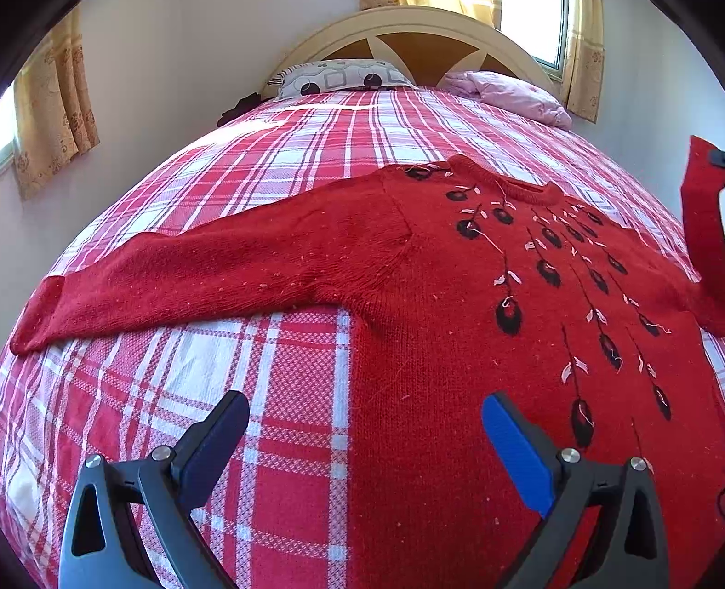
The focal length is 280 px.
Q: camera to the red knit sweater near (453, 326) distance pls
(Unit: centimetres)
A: 16cm
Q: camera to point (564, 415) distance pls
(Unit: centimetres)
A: 11cm
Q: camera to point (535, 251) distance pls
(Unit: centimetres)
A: 21cm
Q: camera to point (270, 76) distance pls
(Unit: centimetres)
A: 126cm
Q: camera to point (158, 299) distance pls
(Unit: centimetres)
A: 17cm
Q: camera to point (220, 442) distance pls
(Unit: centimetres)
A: 8cm
